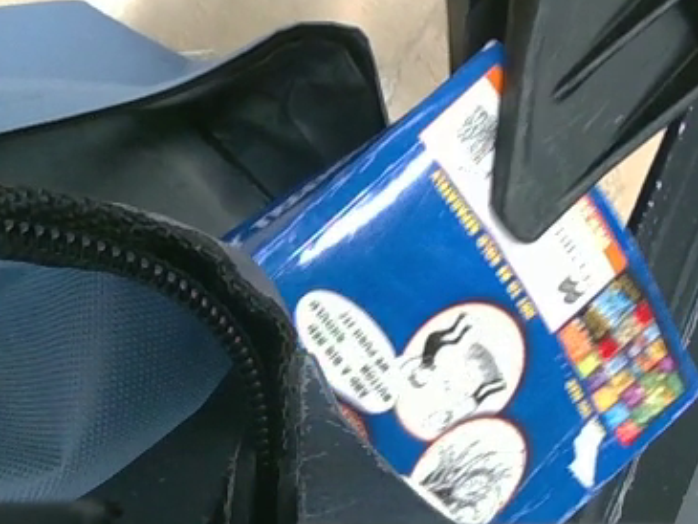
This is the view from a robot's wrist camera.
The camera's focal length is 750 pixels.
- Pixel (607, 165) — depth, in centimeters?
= 18.6
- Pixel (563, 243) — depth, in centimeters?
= 19.3
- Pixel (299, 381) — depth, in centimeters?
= 11.5
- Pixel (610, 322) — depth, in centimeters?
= 20.4
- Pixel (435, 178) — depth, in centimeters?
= 17.8
